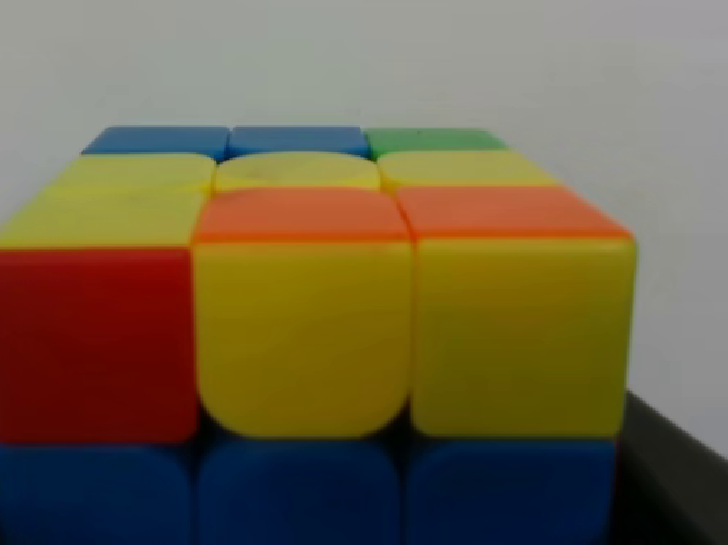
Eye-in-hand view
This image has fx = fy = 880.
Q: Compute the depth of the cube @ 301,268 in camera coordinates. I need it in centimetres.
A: 7.2 cm
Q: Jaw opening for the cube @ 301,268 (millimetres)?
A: 18 mm
